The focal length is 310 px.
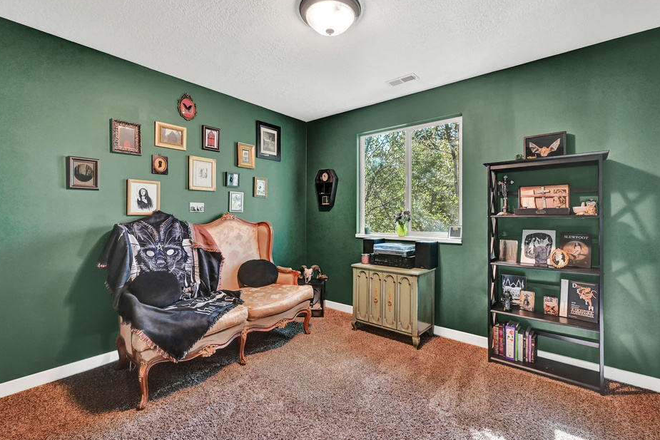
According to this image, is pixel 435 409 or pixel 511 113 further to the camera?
pixel 511 113

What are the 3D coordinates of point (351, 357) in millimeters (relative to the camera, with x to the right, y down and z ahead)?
(192, 1225, 2760)

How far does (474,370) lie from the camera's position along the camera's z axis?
2.53 meters

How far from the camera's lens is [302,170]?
15.0 feet

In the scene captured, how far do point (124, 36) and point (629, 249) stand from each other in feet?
13.5

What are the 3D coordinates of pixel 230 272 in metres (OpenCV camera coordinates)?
(-1.06, 0.56, 3.34)

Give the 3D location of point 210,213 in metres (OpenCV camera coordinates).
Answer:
(-1.31, -0.07, 3.45)

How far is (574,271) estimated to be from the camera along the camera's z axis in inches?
90.5

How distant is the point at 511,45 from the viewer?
2.48m

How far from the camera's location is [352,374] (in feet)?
8.10

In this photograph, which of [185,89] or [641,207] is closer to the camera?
[641,207]

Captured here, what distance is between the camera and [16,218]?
2.27 meters

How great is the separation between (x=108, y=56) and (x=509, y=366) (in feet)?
14.0

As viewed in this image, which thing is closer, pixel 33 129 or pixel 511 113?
pixel 33 129

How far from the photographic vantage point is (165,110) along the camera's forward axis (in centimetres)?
307

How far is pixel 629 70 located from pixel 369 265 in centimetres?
266

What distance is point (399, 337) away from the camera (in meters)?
3.21

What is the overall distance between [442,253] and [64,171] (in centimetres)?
345

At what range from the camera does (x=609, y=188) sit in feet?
7.89

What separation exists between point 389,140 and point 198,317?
2.86 meters

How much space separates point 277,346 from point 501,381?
6.25 ft

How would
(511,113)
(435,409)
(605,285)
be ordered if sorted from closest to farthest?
(435,409) < (605,285) < (511,113)

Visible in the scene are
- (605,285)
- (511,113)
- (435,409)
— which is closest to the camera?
(435,409)
